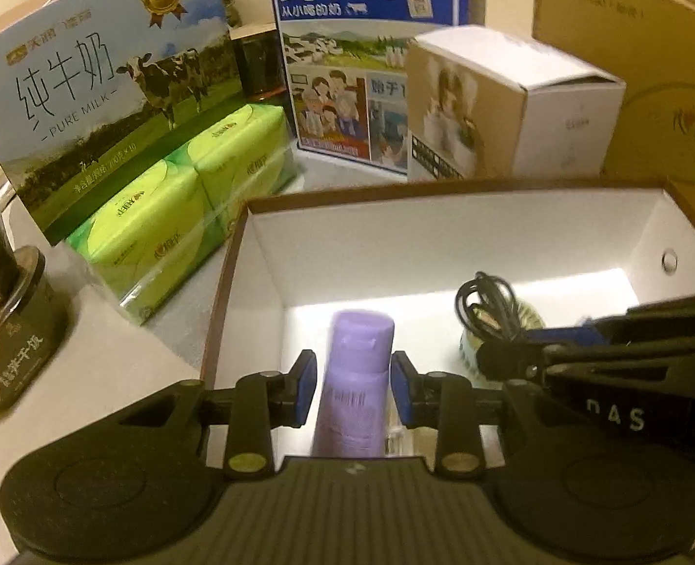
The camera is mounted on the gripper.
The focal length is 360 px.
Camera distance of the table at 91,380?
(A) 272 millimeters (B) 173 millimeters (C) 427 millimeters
(A)
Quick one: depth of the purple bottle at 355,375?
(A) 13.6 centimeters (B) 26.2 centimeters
(A)
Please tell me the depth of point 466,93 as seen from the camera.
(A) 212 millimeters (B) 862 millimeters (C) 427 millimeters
(A)
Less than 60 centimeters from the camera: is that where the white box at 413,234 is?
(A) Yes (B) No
(A)
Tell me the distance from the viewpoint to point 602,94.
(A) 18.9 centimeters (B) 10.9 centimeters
(A)
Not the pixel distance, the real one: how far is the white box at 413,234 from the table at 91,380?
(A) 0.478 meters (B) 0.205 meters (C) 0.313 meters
(C)
